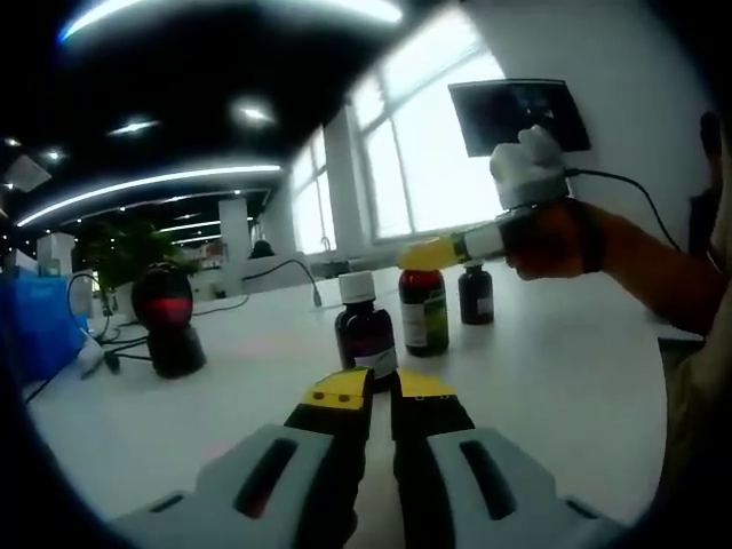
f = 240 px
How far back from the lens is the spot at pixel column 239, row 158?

116.9 in

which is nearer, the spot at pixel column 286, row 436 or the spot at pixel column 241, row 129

the spot at pixel column 286, row 436

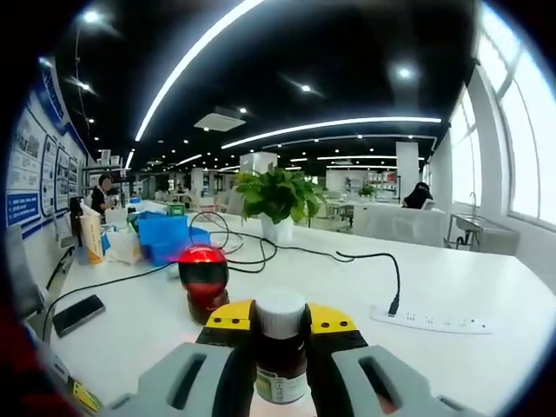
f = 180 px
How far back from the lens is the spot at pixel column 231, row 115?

136.4 in

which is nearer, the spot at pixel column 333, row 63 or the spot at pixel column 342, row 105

the spot at pixel column 333, row 63

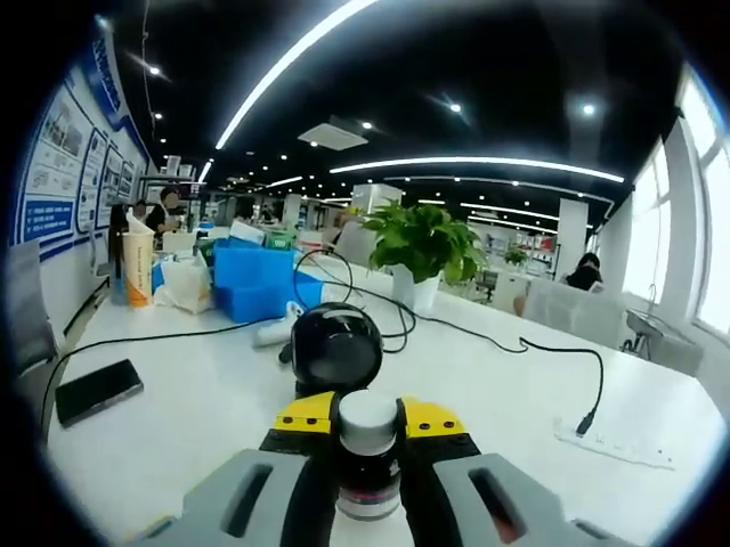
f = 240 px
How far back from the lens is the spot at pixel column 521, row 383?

13.5 in

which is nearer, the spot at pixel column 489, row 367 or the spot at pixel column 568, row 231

the spot at pixel column 489, row 367

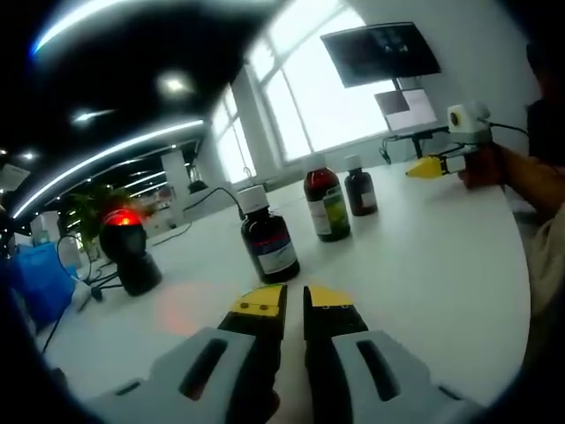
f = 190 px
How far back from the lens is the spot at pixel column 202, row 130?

146.0 in

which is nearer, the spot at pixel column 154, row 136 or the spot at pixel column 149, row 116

the spot at pixel column 149, row 116

